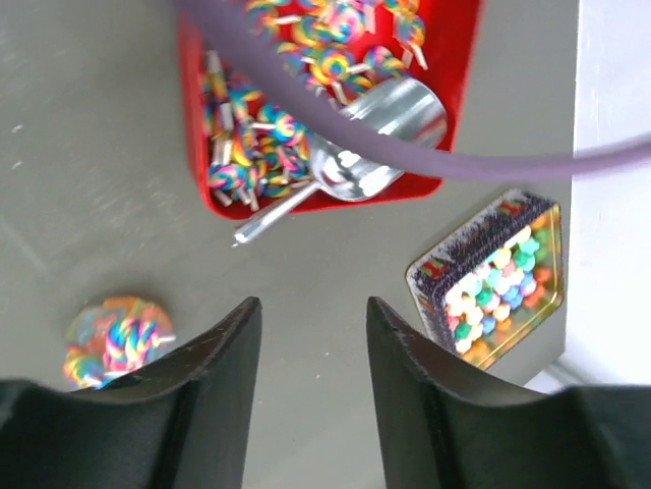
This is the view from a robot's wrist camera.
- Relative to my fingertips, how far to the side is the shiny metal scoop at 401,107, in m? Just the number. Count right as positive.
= 0.058
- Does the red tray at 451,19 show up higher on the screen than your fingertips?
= yes
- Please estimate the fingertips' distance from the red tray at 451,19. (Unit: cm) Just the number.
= 24.0
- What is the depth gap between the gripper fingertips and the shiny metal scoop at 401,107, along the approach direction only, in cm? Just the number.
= 17.7
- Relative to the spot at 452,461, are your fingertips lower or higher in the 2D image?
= higher
